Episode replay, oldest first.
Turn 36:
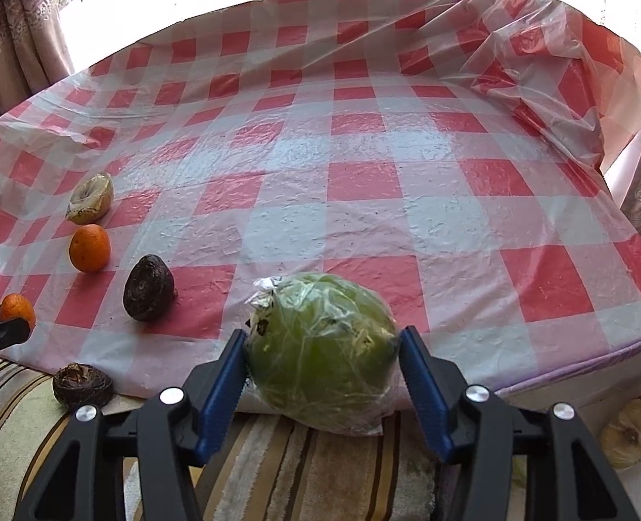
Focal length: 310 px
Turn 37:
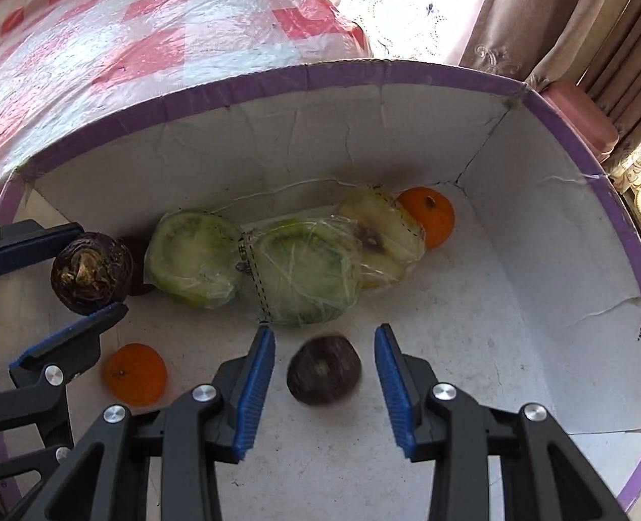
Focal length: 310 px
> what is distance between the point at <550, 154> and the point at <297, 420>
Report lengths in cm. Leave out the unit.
23.0
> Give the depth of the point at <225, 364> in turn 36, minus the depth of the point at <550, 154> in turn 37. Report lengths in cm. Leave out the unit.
-5.9
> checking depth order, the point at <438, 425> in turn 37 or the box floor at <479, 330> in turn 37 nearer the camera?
point at <438, 425> in turn 37
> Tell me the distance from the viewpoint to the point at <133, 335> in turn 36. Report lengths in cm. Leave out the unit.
17.3
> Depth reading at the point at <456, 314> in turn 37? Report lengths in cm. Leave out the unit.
20.3
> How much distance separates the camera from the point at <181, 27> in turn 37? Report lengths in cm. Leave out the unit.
14.3
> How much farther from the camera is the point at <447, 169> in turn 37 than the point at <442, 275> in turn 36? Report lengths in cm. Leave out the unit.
5.5
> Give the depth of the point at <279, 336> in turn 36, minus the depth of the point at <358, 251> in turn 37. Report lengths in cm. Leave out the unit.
-6.7
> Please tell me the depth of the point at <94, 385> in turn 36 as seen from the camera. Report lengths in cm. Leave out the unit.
13.2
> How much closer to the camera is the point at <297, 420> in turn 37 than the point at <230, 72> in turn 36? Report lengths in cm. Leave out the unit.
31.3
